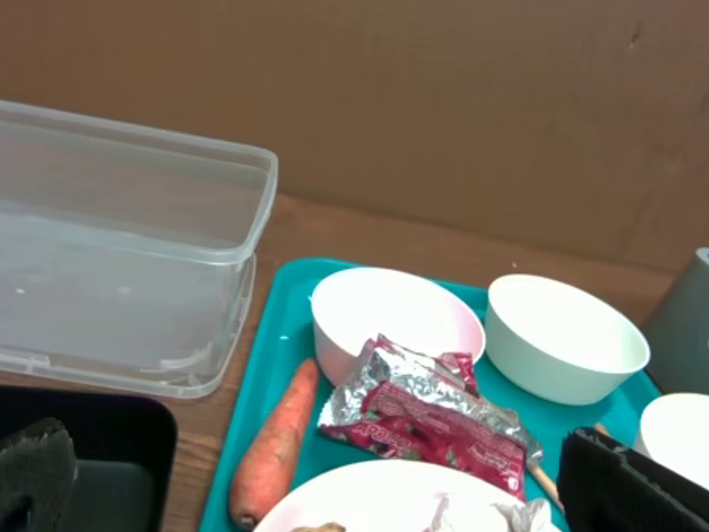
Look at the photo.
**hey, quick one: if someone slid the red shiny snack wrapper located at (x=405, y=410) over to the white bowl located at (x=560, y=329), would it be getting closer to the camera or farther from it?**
Farther

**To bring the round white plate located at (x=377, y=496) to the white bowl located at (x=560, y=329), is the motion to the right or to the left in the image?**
Right

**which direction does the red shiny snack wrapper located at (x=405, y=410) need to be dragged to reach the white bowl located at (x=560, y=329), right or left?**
Right

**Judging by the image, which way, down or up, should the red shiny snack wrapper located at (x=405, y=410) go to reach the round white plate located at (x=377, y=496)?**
Down

